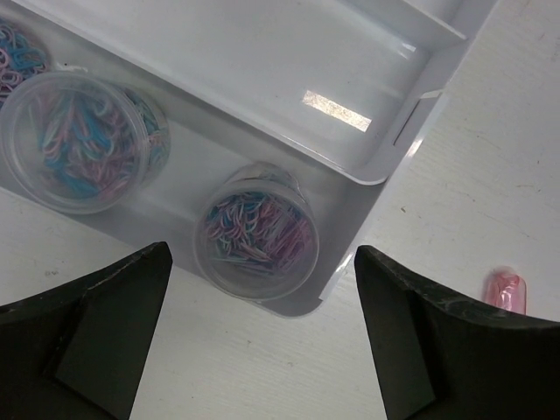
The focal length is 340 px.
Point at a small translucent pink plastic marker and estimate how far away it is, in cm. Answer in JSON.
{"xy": [506, 289], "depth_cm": 22.3}
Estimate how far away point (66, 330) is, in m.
0.078
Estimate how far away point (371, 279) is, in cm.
12.6
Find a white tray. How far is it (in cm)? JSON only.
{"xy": [271, 70], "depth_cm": 18.5}
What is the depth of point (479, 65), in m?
0.193
